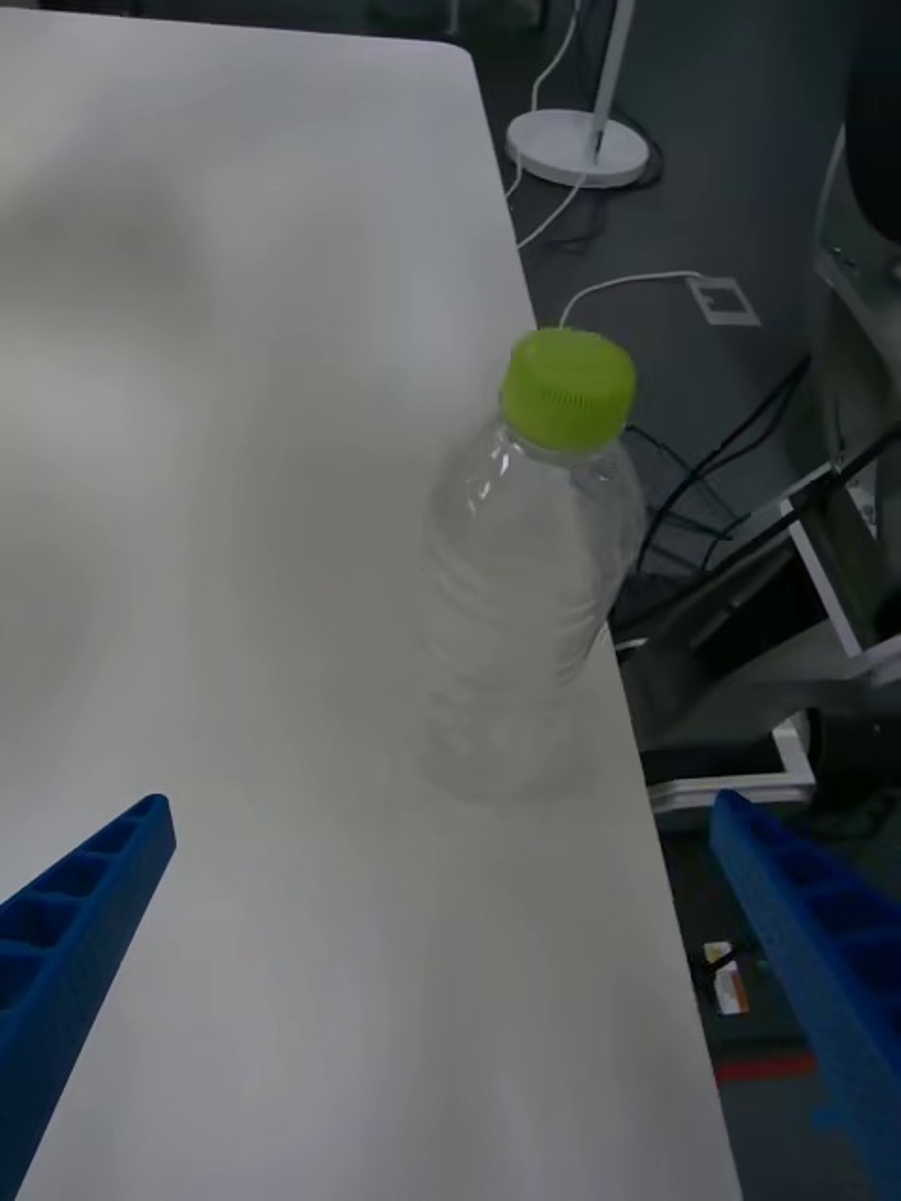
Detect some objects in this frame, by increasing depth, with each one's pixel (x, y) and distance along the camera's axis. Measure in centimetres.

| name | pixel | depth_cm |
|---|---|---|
| clear plastic bottle | [535, 526] | 19.0 |
| black cable | [687, 524] | 143.7 |
| white round stand base | [552, 145] | 222.7 |

